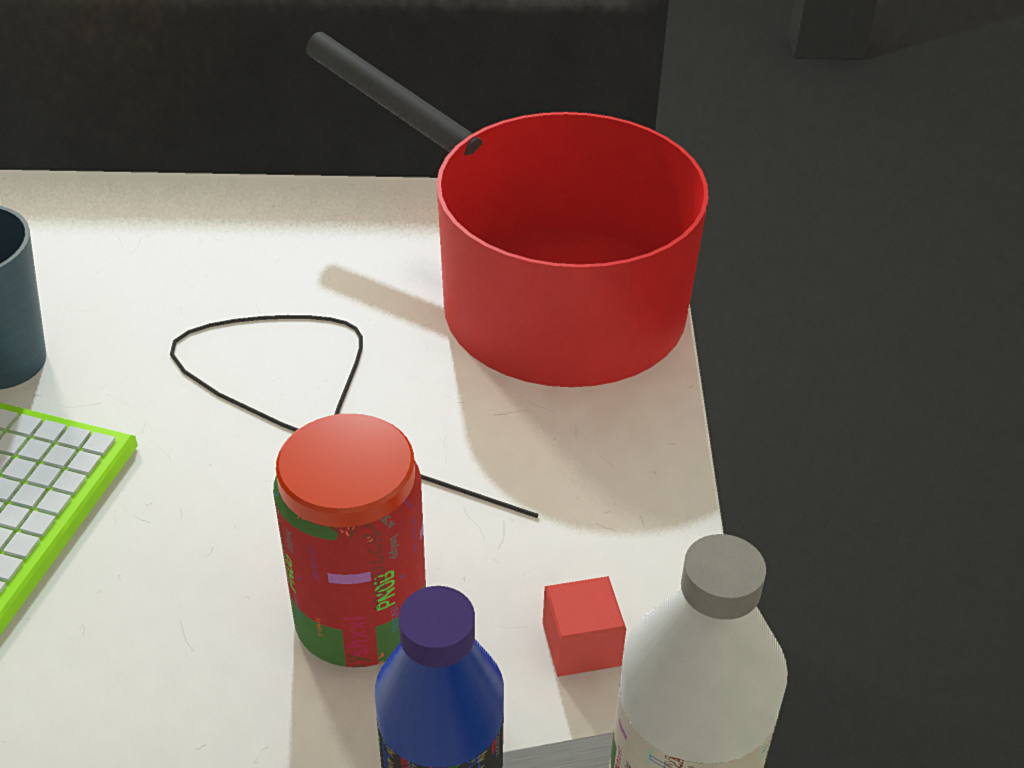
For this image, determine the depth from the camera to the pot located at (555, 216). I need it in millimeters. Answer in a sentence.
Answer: The pot located at (555, 216) sits about 1090 millimetres away.
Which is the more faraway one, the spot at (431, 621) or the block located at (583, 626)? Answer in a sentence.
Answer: The block located at (583, 626) is the farther one.
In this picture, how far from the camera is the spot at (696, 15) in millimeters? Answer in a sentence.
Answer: The camera is 3148 millimetres from the spot at (696, 15).
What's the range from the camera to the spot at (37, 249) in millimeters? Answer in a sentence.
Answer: It's about 1075 millimetres away.
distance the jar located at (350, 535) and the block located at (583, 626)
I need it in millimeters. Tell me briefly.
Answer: 155 millimetres or so.
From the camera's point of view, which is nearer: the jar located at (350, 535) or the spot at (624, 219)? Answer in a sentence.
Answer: It's the jar located at (350, 535).
